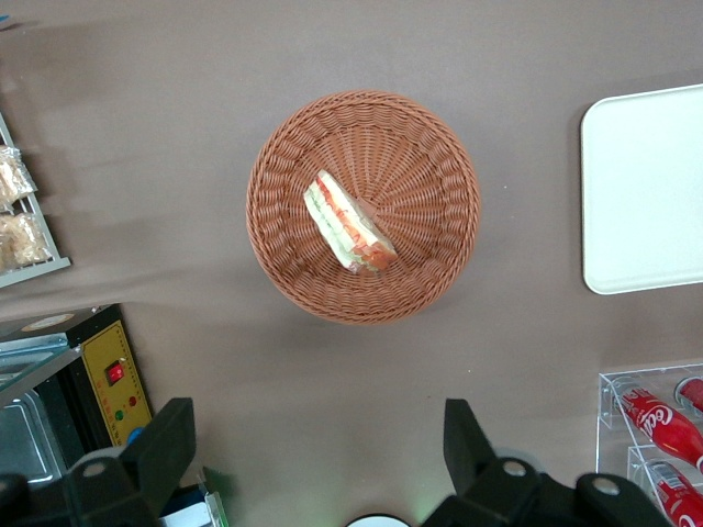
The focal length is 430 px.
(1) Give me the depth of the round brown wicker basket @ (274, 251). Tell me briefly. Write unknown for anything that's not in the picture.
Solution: The round brown wicker basket @ (274, 251) sits about 22.1 inches away.
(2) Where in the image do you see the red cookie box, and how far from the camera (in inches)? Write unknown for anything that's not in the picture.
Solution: unknown
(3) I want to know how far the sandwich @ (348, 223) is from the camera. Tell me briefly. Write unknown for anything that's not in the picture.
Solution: Somewhere near 19.1 inches.
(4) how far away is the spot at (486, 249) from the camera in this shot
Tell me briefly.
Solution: Its depth is about 23.5 inches.
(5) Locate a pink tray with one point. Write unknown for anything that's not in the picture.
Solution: unknown
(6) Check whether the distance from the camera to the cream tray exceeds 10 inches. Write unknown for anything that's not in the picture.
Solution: yes
